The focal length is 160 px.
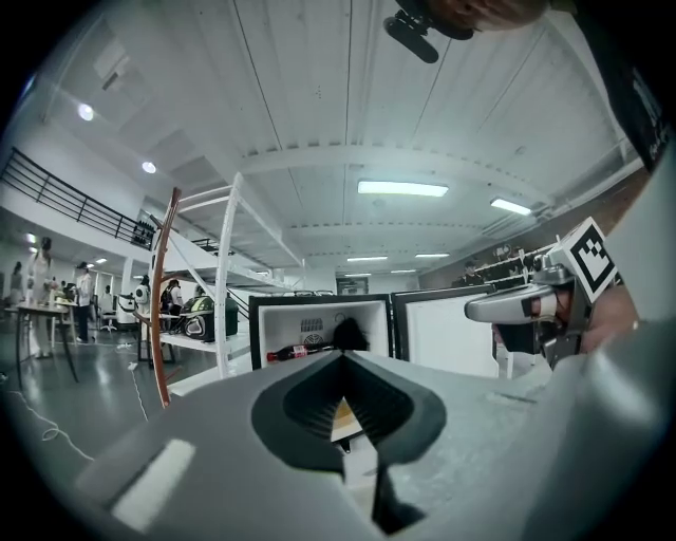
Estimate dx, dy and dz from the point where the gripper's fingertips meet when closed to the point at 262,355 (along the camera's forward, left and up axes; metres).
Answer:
(0.216, 0.187, -0.144)

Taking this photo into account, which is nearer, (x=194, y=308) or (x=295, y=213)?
(x=194, y=308)

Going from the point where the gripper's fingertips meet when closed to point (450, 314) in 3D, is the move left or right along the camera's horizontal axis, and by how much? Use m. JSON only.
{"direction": "right", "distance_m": 0.363}

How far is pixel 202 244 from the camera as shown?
16.166 feet

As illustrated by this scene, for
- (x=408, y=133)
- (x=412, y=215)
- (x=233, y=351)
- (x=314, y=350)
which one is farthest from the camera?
(x=412, y=215)

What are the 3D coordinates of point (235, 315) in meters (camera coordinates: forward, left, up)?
(0.944, 0.701, -0.299)

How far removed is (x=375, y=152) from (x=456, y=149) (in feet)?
3.448

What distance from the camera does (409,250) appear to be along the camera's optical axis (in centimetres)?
493.2

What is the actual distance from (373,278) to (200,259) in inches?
217.71

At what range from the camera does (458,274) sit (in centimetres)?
425.8

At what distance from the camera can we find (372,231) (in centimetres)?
368.1

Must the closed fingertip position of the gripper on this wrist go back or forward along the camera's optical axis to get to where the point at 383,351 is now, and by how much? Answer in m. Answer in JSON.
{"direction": "forward", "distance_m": 0.374}

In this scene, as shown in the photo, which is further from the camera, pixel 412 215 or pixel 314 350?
pixel 412 215

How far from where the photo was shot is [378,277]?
16.417 ft

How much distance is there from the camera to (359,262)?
494.3cm

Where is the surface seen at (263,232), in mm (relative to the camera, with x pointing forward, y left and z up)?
(1293, 657, 335)

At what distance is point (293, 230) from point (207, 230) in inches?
92.52

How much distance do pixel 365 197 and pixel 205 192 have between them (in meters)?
2.269

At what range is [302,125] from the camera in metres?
1.235

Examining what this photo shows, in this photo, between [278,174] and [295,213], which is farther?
[295,213]

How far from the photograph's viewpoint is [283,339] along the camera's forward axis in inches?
21.04

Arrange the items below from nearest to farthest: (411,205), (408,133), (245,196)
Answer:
(408,133)
(245,196)
(411,205)

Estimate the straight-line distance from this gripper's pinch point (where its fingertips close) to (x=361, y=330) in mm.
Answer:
523

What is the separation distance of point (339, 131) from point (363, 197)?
1.240 metres

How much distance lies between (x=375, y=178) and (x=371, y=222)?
1333 mm

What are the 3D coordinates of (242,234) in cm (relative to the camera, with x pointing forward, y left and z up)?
(127.9, 86.3, 33.4)

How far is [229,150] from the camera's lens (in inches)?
49.63
